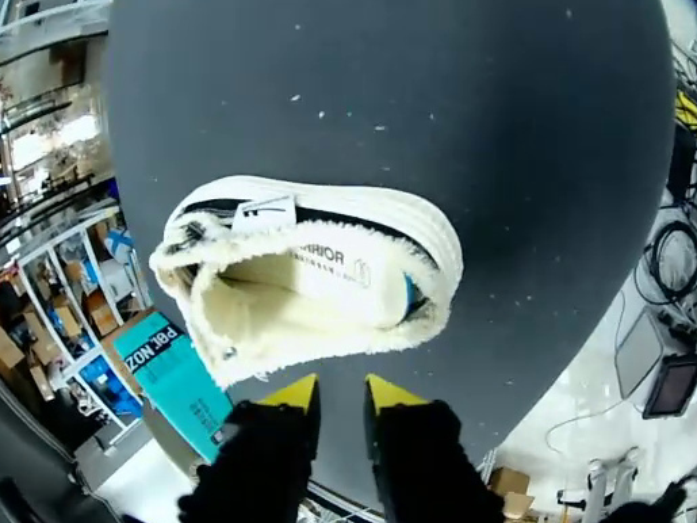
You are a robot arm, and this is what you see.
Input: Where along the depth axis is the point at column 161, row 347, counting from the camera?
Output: 461 millimeters
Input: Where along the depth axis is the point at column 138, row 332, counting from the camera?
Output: 489 millimeters
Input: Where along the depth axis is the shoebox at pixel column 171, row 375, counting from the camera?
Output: 409 millimeters
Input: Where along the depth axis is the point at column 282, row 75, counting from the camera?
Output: 153 millimeters
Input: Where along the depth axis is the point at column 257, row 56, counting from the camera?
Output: 154 millimeters
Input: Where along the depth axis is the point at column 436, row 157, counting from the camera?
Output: 135 millimeters
